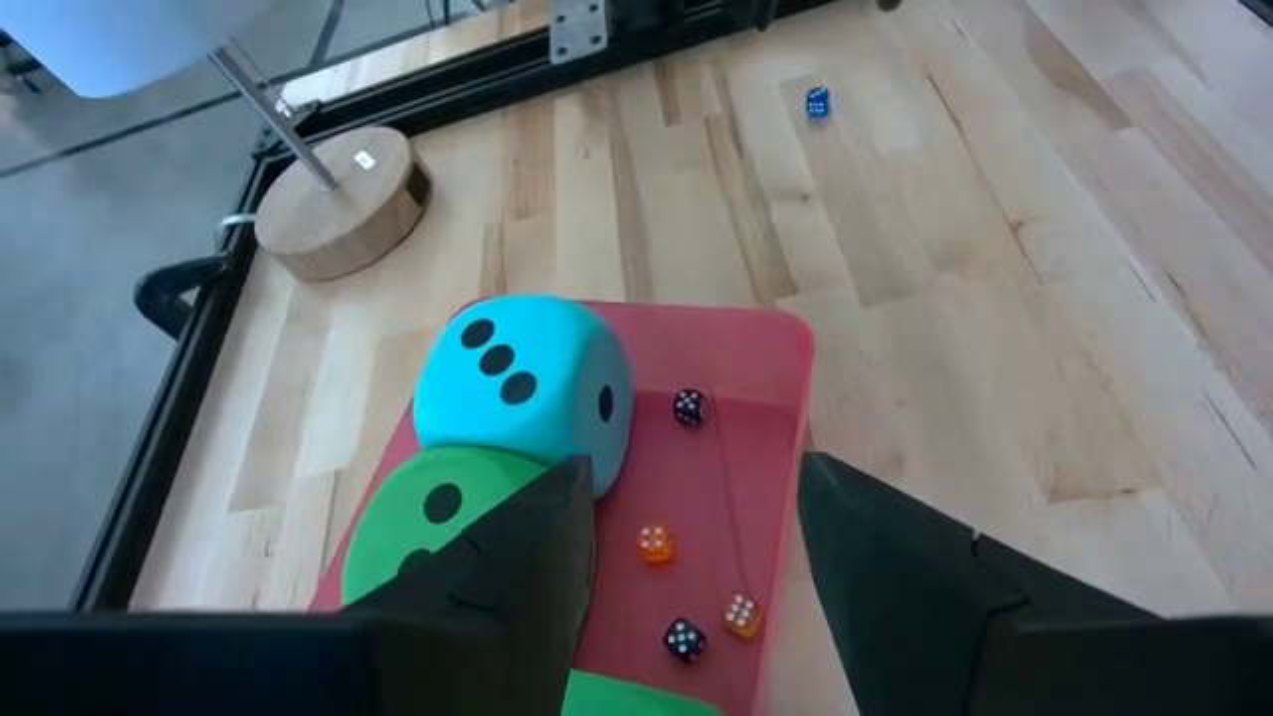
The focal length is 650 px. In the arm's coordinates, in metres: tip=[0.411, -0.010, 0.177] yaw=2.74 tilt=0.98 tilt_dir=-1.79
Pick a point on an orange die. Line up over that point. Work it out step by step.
Orange die: at (657, 537)
Where the gripper would land: (797, 669)
Error right in the picture ≈ -0.056 m
Error up in the picture ≈ 0.058 m
Picture right, in the arm's axes = (cos(yaw), sin(yaw)) = (cos(2.74), sin(2.74)) = (-0.920, 0.391)
Picture up, in the arm's axes = (-sin(yaw), cos(yaw)) = (-0.391, -0.920)
Move = error right × picture right + error up × picture up = -0.056 × (-0.920, 0.391) + 0.058 × (-0.391, -0.920) = (0.029, -0.075) m
Target = tip + move = (0.411, -0.010) + (0.029, -0.075) = (0.440, -0.085) m
Length of the move = √(0.029² + (-0.075)²) = 0.080 m
Lined up before moving (within 0.02 m)? 0.080 ≥ 0.02, so no
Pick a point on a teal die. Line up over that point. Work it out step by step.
Teal die: at (524, 390)
Where the gripper would land: (797, 669)
Error right in the picture ≈ -0.094 m
Error up in the picture ≈ 0.100 m
Picture right, in the arm's axes = (cos(yaw), sin(yaw)) = (cos(2.74), sin(2.74)) = (-0.920, 0.391)
Picture up, in the arm's axes = (-sin(yaw), cos(yaw)) = (-0.391, -0.920)
Move = error right × picture right + error up × picture up = -0.094 × (-0.920, 0.391) + 0.100 × (-0.391, -0.920) = (0.047, -0.129) m
Target = tip + move = (0.411, -0.010) + (0.047, -0.129) = (0.458, -0.139) m
Length of the move = √(0.047² + (-0.129)²) = 0.137 m
Lined up before moving (within 0.02 m)? 0.137 ≥ 0.02, so no
